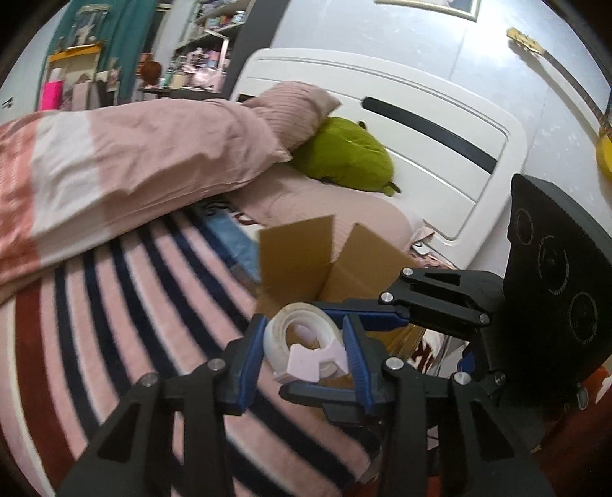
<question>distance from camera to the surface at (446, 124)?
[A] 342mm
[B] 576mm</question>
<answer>B</answer>
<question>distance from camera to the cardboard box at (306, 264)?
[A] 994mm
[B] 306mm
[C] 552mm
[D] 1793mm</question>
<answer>B</answer>
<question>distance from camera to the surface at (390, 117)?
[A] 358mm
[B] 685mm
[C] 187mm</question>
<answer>B</answer>
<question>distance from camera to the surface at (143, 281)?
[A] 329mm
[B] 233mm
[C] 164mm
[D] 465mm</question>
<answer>A</answer>
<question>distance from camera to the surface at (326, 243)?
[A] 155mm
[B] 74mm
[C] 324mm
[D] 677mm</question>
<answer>C</answer>
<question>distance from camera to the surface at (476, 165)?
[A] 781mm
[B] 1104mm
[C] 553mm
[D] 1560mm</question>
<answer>C</answer>
